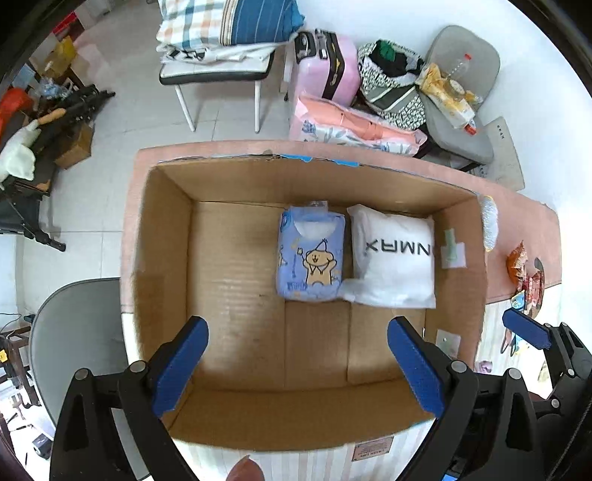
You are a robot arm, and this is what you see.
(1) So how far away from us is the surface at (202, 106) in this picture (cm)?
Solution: 99.2 cm
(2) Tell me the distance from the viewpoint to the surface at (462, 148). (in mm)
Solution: 671 mm
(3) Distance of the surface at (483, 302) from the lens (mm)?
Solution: 177 mm
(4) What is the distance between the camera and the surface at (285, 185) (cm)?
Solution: 21.4 cm
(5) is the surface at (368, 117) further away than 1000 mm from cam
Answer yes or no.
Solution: No
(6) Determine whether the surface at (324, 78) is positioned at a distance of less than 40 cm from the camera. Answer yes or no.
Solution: No
